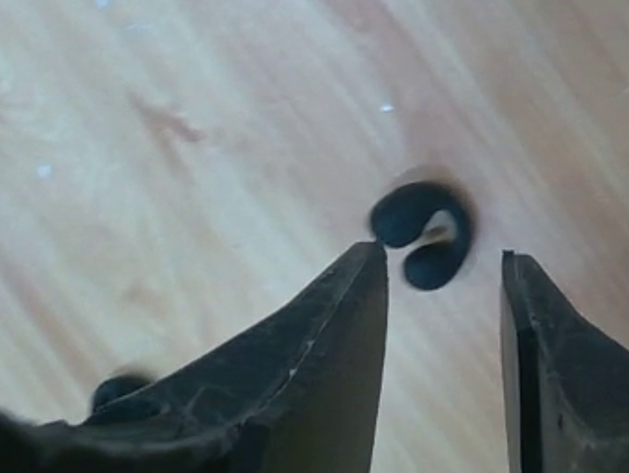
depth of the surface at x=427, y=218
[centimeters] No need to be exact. 19 cm
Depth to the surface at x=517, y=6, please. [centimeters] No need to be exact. 17 cm
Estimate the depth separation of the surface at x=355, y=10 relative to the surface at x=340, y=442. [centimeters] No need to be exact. 8 cm
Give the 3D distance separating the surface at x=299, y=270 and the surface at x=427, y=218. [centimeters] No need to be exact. 4 cm
